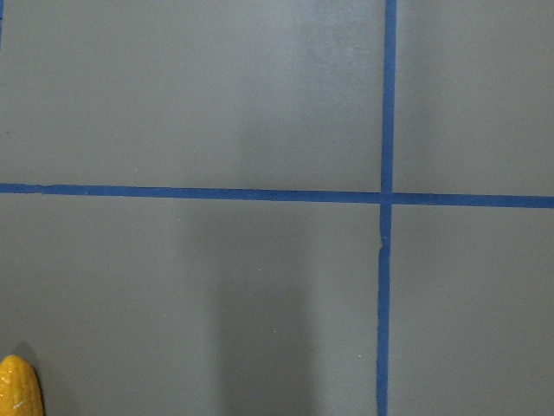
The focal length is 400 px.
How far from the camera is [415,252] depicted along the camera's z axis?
1.165 feet

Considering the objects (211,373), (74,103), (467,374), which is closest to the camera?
(467,374)

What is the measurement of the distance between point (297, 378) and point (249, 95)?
0.266 m

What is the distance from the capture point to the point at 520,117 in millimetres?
347

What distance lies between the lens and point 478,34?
0.353m

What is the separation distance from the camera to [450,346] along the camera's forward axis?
0.349 m

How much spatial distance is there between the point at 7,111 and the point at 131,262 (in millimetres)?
206

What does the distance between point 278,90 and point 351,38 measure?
81 mm

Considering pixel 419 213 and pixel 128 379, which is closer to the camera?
pixel 419 213

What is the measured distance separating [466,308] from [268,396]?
0.636ft

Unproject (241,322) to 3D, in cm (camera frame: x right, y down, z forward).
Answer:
(-3.4, 10.8, 37.4)

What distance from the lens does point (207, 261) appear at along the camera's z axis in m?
0.380

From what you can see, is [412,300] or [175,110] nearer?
[412,300]

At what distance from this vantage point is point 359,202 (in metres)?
0.363

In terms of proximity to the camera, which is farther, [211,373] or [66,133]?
[66,133]

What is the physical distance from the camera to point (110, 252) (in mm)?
393

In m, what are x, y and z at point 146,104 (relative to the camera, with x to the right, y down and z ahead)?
(-0.129, -0.100, 0.392)

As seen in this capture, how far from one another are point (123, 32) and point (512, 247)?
16.39 inches

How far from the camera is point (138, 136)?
0.392 meters

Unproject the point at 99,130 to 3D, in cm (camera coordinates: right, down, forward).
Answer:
(-17.8, -7.6, 39.8)

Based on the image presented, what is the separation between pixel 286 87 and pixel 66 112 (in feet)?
0.734

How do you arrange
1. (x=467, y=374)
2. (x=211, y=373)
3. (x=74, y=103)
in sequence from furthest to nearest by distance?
(x=74, y=103) > (x=211, y=373) > (x=467, y=374)

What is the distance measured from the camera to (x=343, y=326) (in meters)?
0.362
